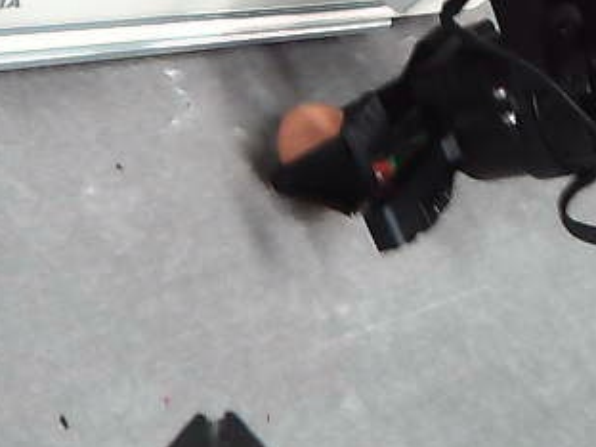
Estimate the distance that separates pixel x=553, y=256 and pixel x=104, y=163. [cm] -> 26.3 centimetres.
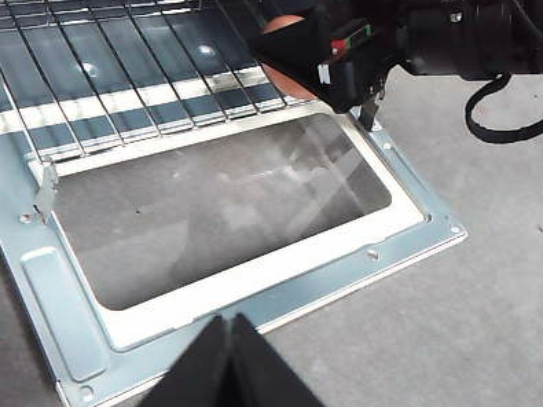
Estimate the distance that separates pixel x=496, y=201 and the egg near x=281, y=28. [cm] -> 26.6 centimetres.
